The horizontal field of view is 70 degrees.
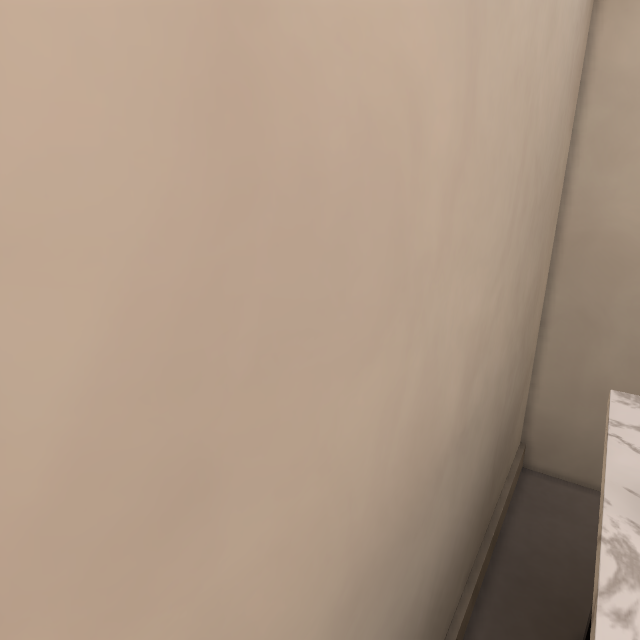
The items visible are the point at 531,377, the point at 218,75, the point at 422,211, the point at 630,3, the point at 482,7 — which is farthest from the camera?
the point at 531,377

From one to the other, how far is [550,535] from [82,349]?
1.924 metres

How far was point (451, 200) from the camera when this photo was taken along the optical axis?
23.46 inches

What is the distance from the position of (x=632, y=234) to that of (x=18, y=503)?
1929mm

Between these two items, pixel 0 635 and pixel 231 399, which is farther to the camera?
pixel 231 399

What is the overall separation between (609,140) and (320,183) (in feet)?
5.555

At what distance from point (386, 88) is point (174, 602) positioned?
16.19 inches

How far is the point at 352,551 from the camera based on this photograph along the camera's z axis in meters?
0.513

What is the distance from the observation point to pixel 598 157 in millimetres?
1617

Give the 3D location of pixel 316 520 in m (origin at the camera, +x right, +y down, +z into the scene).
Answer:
(-0.003, 0.184, 0.421)

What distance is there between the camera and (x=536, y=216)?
4.147 feet

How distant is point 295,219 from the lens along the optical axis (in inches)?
12.28

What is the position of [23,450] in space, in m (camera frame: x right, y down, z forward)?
(-0.119, 0.052, 0.183)

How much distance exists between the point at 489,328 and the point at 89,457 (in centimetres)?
89.1

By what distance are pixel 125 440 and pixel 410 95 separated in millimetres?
388

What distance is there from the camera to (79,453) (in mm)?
204

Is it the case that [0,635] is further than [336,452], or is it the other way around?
[336,452]

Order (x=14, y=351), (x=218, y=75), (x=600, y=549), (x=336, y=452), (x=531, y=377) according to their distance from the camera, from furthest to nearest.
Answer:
(x=531, y=377) → (x=600, y=549) → (x=336, y=452) → (x=218, y=75) → (x=14, y=351)

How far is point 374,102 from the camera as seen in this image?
0.377 metres

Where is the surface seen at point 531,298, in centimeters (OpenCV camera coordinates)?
(68.7, -7.0, 148.6)

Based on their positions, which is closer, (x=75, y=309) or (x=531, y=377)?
(x=75, y=309)

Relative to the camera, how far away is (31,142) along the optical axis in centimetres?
16.6

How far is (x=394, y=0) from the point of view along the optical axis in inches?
14.79
